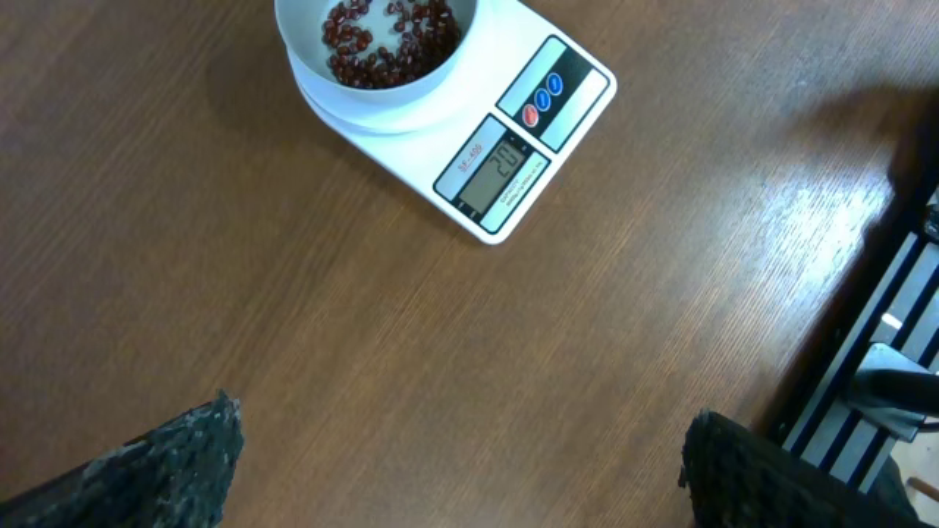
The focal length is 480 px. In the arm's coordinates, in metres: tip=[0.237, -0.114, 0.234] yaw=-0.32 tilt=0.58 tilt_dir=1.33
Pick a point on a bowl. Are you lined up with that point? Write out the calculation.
Bowl: at (304, 43)
Spot straight below the gripper: (486, 353)
Gap right in the image: about -0.113 m
Gap up in the image: about 0.195 m
Image right, in the arm's axes = (cos(yaw), sin(yaw)) = (cos(-0.32), sin(-0.32)) = (0.949, -0.315)
Image up, in the arm's axes = (-sin(yaw), cos(yaw)) = (0.315, 0.949)
Move = gap right * image right + gap up * image up = -0.113 * (0.949, -0.315) + 0.195 * (0.315, 0.949) = (-0.046, 0.221) m
Goal = tip + move = (0.237, -0.114) + (-0.046, 0.221) = (0.191, 0.107) m
Distance to move = sqrt((-0.046)^2 + 0.221^2) = 0.226 m
Lined up (within 0.02 m)? 0.226 >= 0.02, so no
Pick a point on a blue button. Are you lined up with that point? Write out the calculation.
Blue button: at (555, 85)
Spot straight below the gripper: (486, 353)
Gap right in the image: about 0.049 m
Gap up in the image: about 0.190 m
Image right, in the arm's axes = (cos(yaw), sin(yaw)) = (cos(-0.32), sin(-0.32)) = (0.949, -0.315)
Image up, in the arm's axes = (-sin(yaw), cos(yaw)) = (0.315, 0.949)
Move = gap right * image right + gap up * image up = 0.049 * (0.949, -0.315) + 0.190 * (0.315, 0.949) = (0.106, 0.165) m
Goal = tip + move = (0.237, -0.114) + (0.106, 0.165) = (0.343, 0.051) m
Distance to move = sqrt(0.106^2 + 0.165^2) = 0.196 m
Lined up (within 0.02 m)? 0.196 >= 0.02, so no
